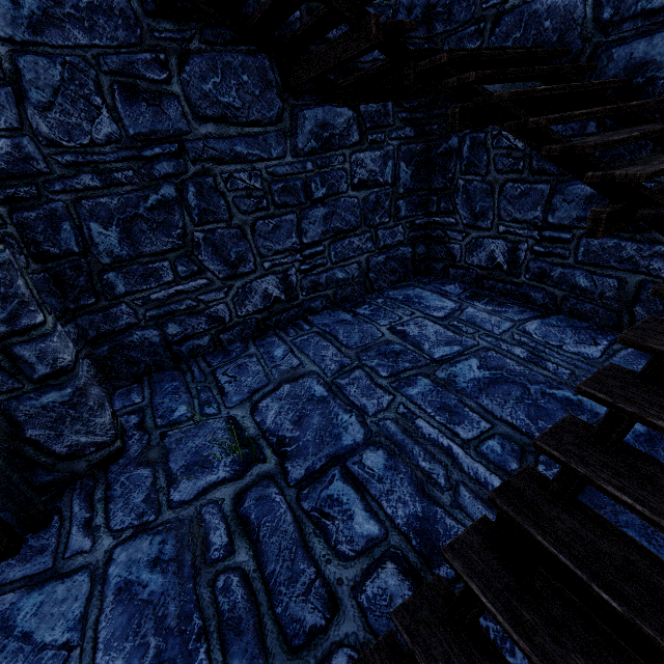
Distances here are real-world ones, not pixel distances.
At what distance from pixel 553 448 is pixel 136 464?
3674 mm

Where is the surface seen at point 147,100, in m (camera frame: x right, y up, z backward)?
(-2.09, 2.63, -3.76)

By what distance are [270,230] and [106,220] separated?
6.74ft

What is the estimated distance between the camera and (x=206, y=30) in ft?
12.4

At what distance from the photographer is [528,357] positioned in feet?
13.4

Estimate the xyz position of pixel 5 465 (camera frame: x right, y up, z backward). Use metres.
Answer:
(-2.61, -1.07, -2.65)

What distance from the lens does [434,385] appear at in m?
3.86

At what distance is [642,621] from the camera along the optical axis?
1.25m

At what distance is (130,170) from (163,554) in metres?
4.02

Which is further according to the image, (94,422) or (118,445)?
(118,445)

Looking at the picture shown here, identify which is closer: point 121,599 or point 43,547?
point 121,599

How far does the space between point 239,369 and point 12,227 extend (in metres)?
2.86

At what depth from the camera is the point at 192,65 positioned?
3.84 m

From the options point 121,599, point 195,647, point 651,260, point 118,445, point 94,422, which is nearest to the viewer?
point 195,647

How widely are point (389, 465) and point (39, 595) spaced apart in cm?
282

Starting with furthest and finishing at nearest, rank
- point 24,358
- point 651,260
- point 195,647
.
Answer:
point 651,260, point 24,358, point 195,647

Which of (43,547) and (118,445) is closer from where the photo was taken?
(43,547)

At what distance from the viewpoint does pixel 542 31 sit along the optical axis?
12.7 ft

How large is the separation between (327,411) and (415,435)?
0.99 m

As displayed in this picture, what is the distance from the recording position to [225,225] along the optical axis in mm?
4656

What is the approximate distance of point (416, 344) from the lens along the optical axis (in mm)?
4645

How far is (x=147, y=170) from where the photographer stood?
3998mm

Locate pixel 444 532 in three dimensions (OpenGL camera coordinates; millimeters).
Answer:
(827, -1475, -2439)
